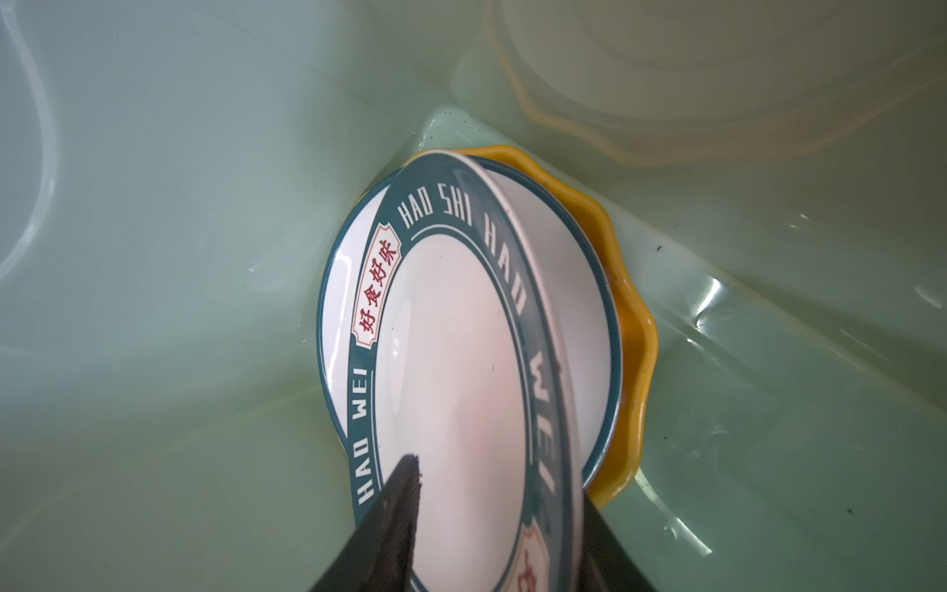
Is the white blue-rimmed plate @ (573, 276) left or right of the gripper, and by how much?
The arm's lateral step to align the jaws with the white blue-rimmed plate @ (573, 276) is 4.0 centimetres to the right.

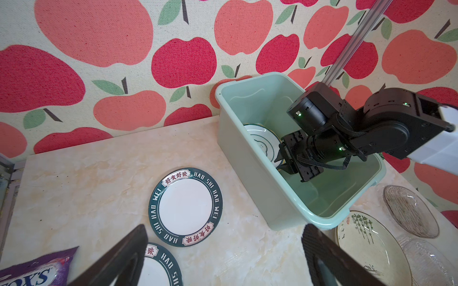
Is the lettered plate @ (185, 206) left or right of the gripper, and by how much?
The arm's lateral step to align the jaws with the lettered plate @ (185, 206) is 10.0 centimetres to the left.

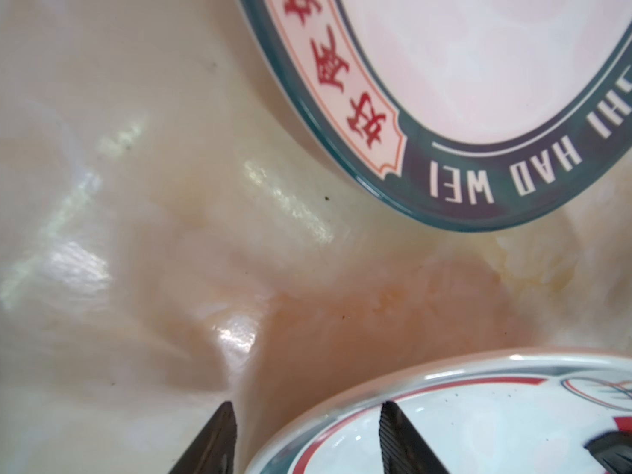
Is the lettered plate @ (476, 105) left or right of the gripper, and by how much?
The arm's lateral step to align the jaws with the lettered plate @ (476, 105) is 5.6 centimetres to the right.

